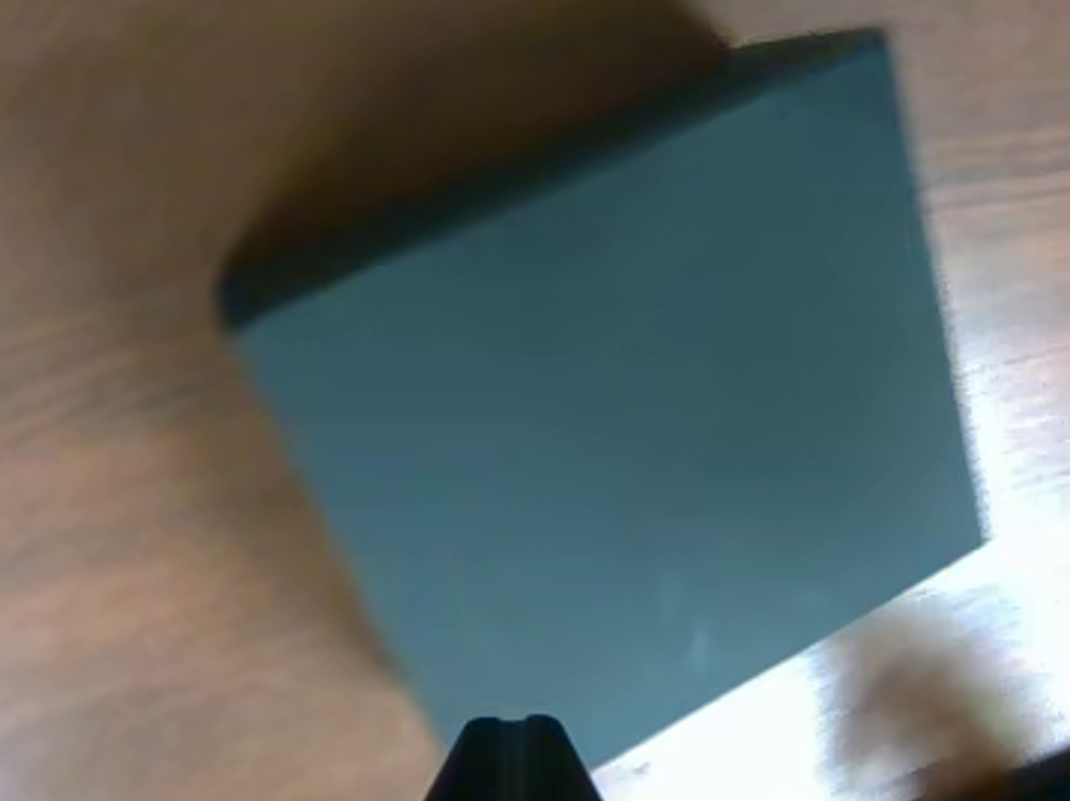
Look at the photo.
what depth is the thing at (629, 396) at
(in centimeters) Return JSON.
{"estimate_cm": 27.9}
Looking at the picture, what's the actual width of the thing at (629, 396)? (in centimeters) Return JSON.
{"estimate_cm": 19.6}
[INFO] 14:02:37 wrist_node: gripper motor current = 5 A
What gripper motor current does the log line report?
The log line reports a gripper motor current of 5 A.
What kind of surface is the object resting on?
A brown, wood-look surface
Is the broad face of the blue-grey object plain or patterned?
Plain, with a few faint pale marks
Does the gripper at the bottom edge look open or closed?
It looks closed
